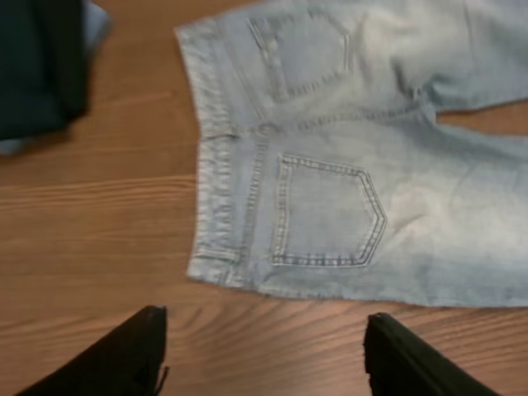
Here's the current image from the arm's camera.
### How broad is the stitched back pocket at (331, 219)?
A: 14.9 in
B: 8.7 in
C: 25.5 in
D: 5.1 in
D

